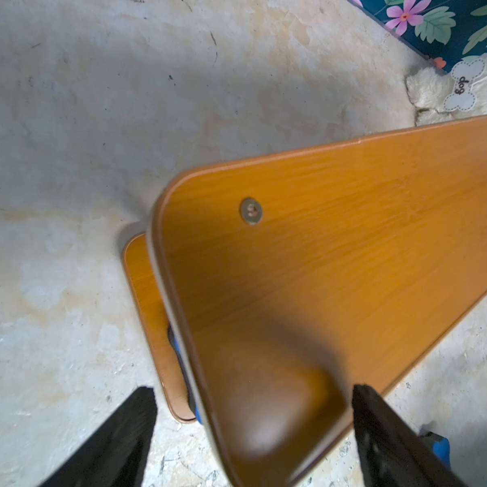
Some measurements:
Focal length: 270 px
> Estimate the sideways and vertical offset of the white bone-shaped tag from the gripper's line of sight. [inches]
10.4 in right, then 3.4 in up
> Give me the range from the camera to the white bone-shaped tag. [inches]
about 13.8 in
